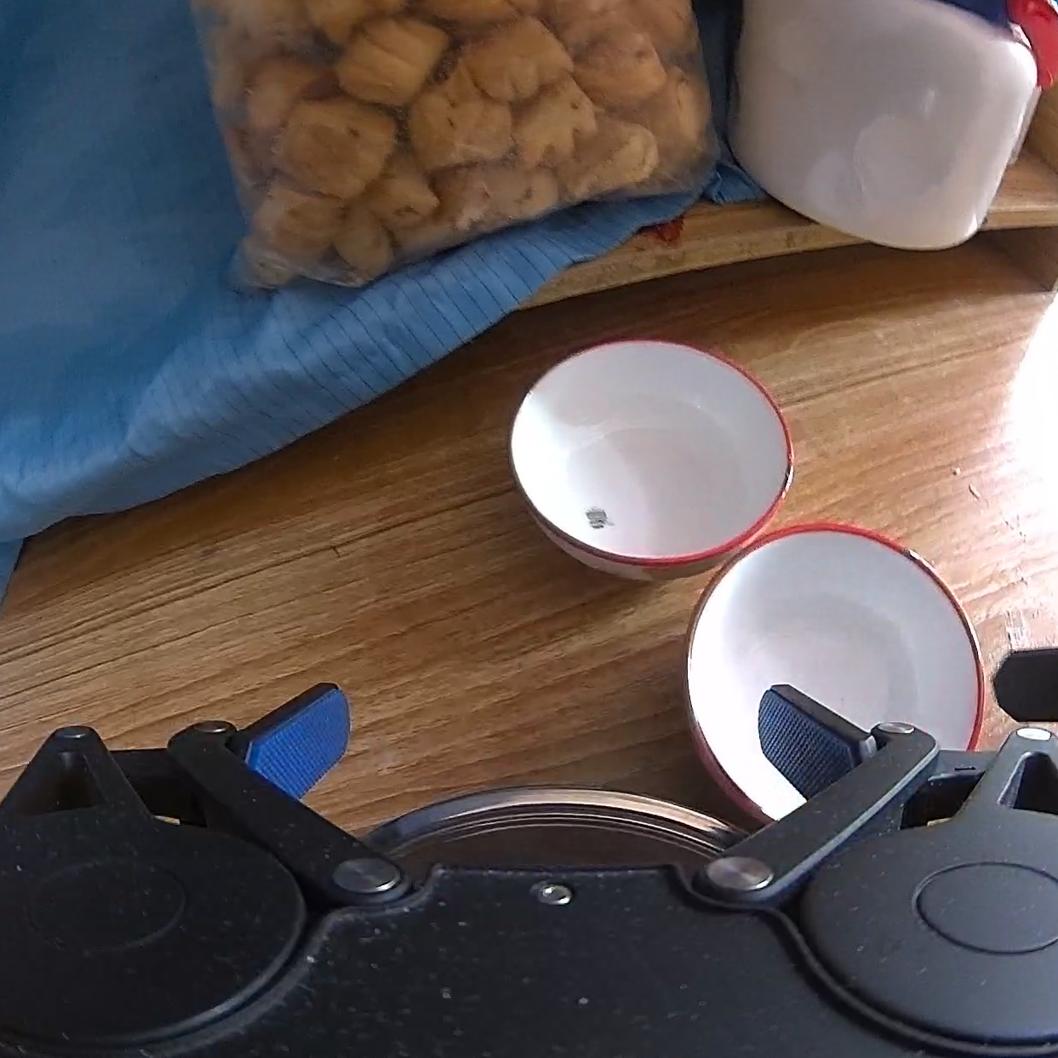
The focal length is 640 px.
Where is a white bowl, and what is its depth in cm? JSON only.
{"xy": [648, 453], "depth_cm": 22.3}
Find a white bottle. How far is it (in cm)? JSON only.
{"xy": [884, 103], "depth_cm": 14.3}
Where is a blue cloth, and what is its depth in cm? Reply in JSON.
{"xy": [61, 349], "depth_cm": 18.5}
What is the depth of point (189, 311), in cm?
18.6
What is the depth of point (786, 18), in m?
0.14
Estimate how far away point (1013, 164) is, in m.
0.23
